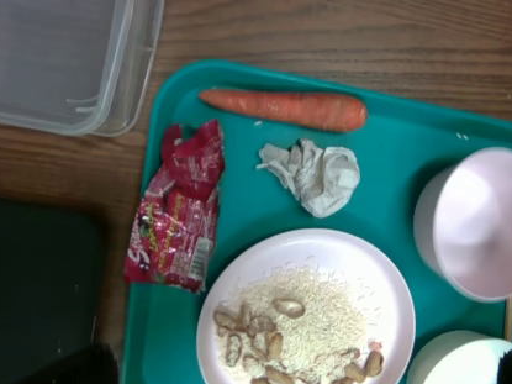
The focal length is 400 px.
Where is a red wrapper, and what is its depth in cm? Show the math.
Location: (174, 229)
Edges: (164, 283), (191, 139)
Apparent span = √((191 - 164)² + (283 - 139)²) = 147 px
Physical span ≈ 11.1 cm
Distance = focal length × physical span / apparent span = 400 × 11.1 / 147 = 30.2 cm
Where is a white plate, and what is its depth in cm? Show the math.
Location: (330, 251)
Edges: (198, 333), (413, 333)
Apparent span = 413 - 198 = 215 px
Physical span ≈ 18.7 cm
Distance = focal length × physical span / apparent span = 400 × 18.7 / 215 = 34.8 cm
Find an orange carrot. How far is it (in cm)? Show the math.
Location: (325, 111)
Edges: (209, 103), (367, 115)
Apparent span = √((367 - 209)² + (115 - 103)²) = 158 px
Physical span ≈ 12.0 cm
Distance = focal length × physical span / apparent span = 400 × 12.0 / 158 = 30.4 cm
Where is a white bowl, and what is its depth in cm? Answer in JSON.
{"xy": [486, 195], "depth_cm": 35.1}
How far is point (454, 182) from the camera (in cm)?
32.9
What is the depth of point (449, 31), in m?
0.345
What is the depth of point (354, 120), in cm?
30.9
